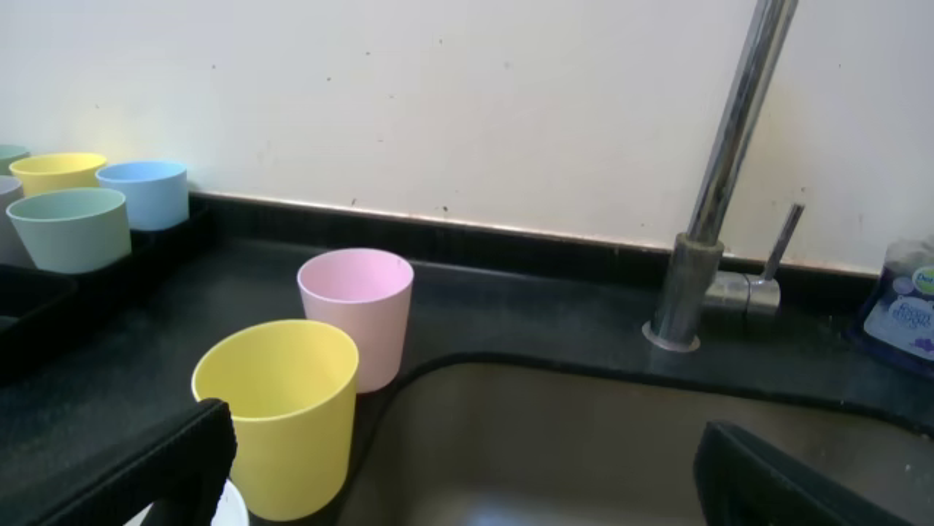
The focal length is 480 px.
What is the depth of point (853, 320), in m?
0.459
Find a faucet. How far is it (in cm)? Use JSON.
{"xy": [698, 287], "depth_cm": 38.4}
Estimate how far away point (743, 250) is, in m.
0.487
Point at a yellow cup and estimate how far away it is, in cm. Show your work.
Position in the image: (280, 370)
Edges: (254, 326), (332, 498)
Size in the image = √((332 − 254)² + (498 − 326)²) = 189 px
Physical size ≈ 10.2 cm
Distance = focal length × physical size ÷ size in the image = 480 × 10.2 ÷ 189 = 25.9 cm
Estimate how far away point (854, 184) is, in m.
0.446
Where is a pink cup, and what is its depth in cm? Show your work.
Position in the image: (355, 279)
Edges: (306, 312), (405, 326)
Size in the image = √((405 − 306)² + (326 − 312)²) = 100 px
Physical size ≈ 6.7 cm
Distance = focal length × physical size ÷ size in the image = 480 × 6.7 ÷ 100 = 32.2 cm
